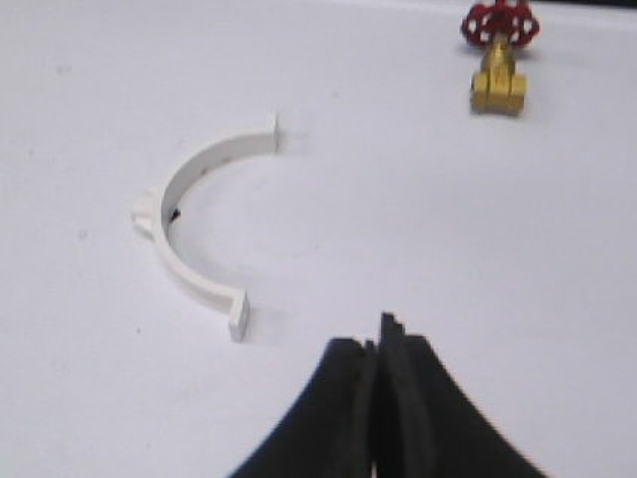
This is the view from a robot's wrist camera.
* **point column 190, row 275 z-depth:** 39.7 centimeters
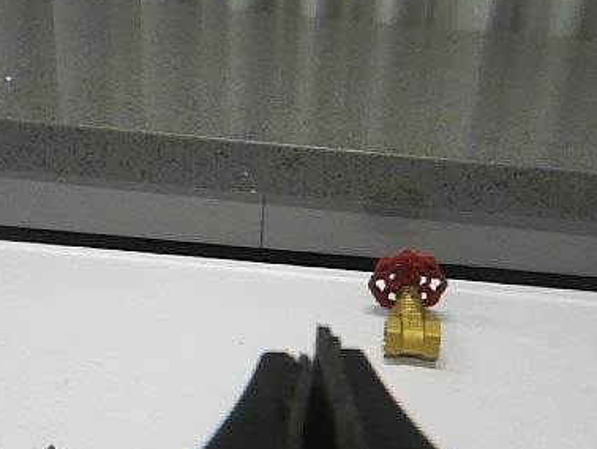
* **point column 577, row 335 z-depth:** 52.9 centimeters
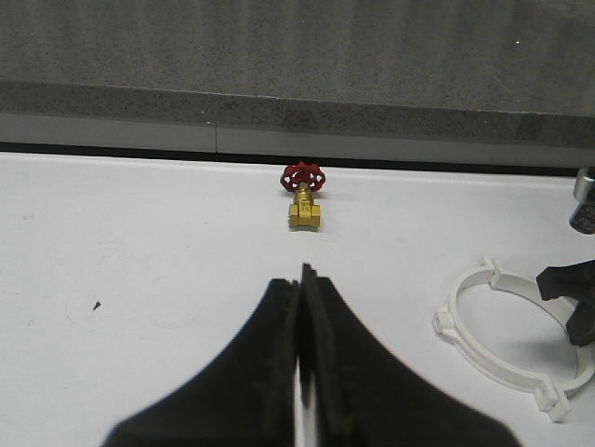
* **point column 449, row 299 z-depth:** 42.4 centimeters
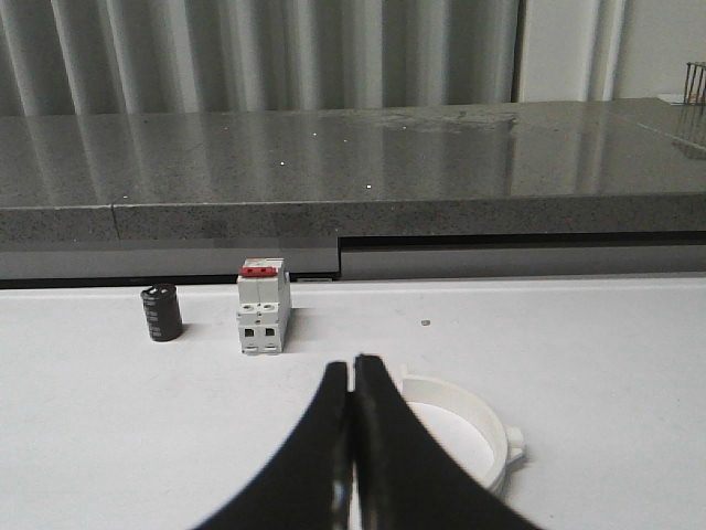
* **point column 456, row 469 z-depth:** 7.3 centimeters
